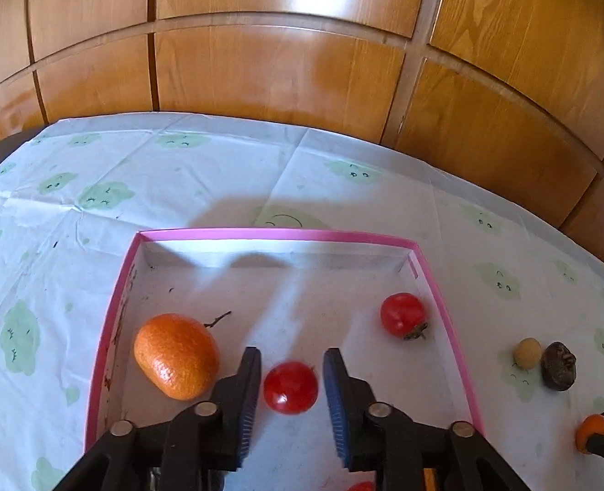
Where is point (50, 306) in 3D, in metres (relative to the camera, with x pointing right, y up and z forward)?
(-0.180, -0.037, 0.138)

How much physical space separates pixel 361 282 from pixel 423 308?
47mm

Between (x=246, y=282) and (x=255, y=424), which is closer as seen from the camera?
(x=255, y=424)

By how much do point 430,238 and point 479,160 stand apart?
224mm

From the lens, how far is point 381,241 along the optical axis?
0.18m

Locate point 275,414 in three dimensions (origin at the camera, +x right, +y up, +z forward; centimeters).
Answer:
(-1.3, -8.3, 12.1)

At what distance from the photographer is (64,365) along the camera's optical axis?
0.373ft

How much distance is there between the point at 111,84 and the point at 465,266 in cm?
60.2

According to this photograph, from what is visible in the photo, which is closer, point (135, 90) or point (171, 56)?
point (171, 56)

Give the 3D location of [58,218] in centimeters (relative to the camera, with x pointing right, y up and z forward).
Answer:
(-23.3, 3.6, 19.6)

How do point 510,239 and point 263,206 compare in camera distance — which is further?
point 510,239

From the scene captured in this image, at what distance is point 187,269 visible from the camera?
0.17 metres

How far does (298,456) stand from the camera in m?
0.11

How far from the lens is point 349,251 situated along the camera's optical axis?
184 mm

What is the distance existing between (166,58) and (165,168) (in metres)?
0.24

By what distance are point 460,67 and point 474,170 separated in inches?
6.36

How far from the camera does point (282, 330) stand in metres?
0.15

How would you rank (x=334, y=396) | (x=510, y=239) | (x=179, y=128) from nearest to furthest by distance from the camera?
(x=334, y=396) → (x=510, y=239) → (x=179, y=128)

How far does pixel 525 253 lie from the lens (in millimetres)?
270

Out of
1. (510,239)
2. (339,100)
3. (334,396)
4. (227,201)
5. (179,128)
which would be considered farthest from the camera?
(339,100)

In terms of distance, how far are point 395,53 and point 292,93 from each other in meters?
0.15

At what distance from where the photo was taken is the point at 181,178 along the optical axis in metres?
0.25

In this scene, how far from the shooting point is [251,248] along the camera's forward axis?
17.4cm
